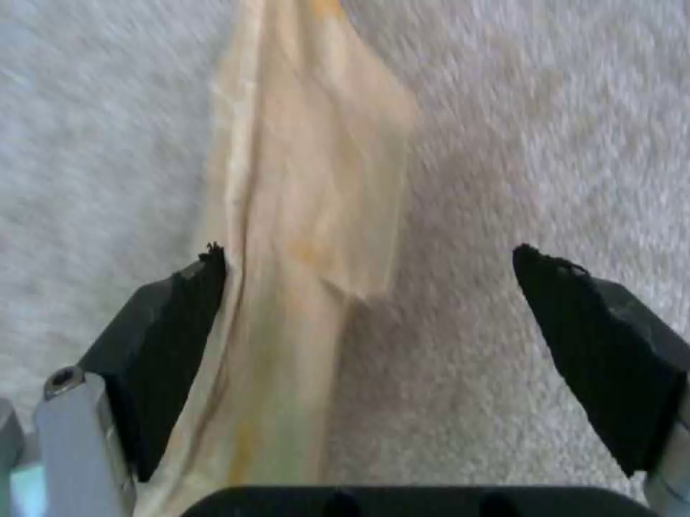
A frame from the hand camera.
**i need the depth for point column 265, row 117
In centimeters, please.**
15.5 cm.

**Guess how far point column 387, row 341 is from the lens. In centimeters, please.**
15.6 cm.

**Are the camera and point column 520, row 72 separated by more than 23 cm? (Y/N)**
N.

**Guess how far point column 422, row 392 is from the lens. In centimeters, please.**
15.5 cm.

